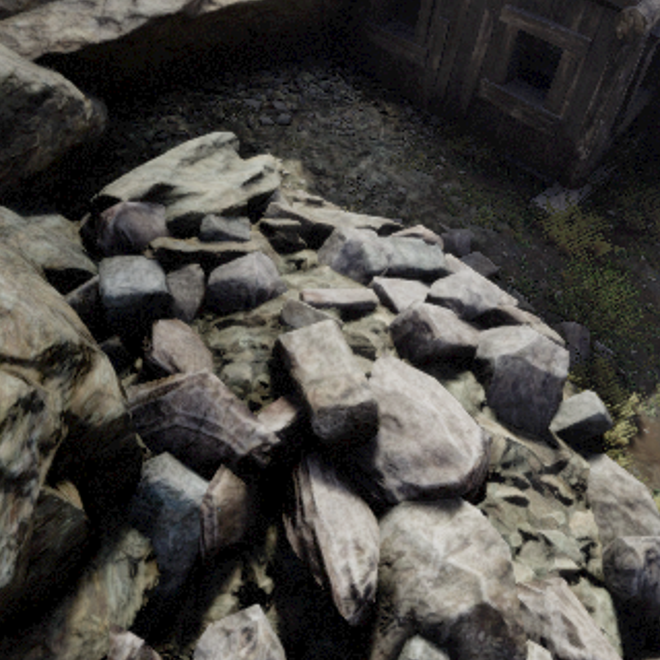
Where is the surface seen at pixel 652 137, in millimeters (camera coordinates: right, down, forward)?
(5313, -3173, 10178)

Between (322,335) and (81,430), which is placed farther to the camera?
(322,335)

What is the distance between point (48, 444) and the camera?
3.68 metres

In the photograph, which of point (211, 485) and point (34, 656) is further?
point (211, 485)

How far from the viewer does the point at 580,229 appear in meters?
8.71

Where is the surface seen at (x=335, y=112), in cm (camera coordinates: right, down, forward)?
(9, -339, 983)

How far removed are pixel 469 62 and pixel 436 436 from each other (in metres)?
6.40

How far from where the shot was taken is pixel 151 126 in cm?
895

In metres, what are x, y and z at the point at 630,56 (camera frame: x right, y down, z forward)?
(3.79, -3.44, 7.68)

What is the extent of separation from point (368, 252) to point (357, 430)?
2.35 meters

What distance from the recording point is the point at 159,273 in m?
6.22

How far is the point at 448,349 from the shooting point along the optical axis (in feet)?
19.6

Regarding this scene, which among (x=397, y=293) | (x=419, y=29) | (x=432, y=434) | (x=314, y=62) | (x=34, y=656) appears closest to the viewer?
(x=34, y=656)

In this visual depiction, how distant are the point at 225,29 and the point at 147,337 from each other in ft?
18.3

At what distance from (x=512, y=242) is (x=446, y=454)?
438 centimetres

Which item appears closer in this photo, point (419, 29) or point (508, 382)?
point (508, 382)

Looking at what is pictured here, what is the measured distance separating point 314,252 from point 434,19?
15.1 ft

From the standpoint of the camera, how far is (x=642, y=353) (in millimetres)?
7672

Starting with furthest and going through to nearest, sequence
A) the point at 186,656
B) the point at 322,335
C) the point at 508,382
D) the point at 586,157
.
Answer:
the point at 586,157
the point at 508,382
the point at 322,335
the point at 186,656

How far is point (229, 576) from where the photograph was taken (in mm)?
4901

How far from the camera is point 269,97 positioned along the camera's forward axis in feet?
32.1

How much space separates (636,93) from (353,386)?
663cm

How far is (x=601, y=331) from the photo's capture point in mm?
7703
